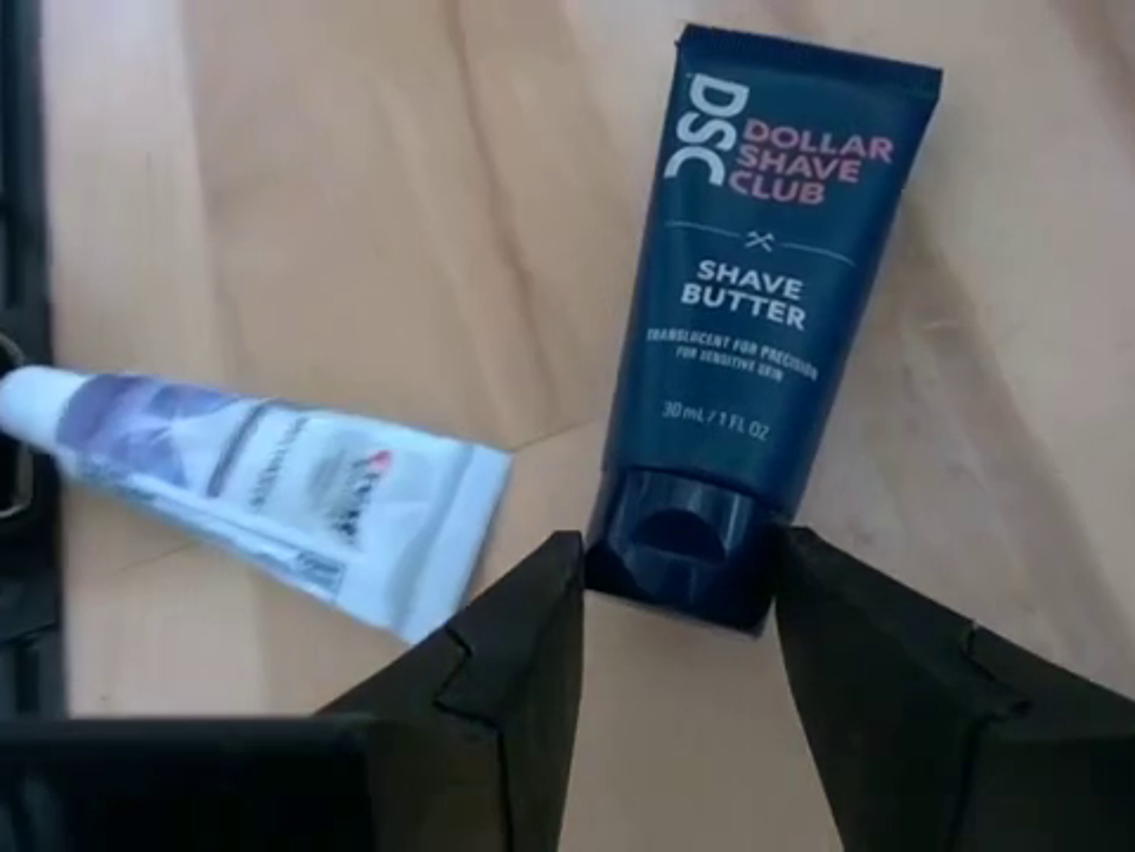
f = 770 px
Prompt: The dark blue shave butter tube at (795,117) gets reached by a sideways scan starting at the image centre if the scan goes which way, right or left?
Response: Right

Prompt: Taking error as where the robot ended minus where it should be, in image x increasing rightward: if it should be at the white toothpaste tube at (348,498) but ended at the dark blue shave butter tube at (795,117), is the error positive or negative?
Response: Positive

Prompt: Would the white toothpaste tube at (348,498) be on the right or left hand side of a person facing the camera head-on?
Response: Right

Prompt: Using screen coordinates where y increases downward, is the dy needed to move a cursor from the white toothpaste tube at (348,498) to the dark blue shave butter tube at (795,117) positive or negative?
Response: Negative

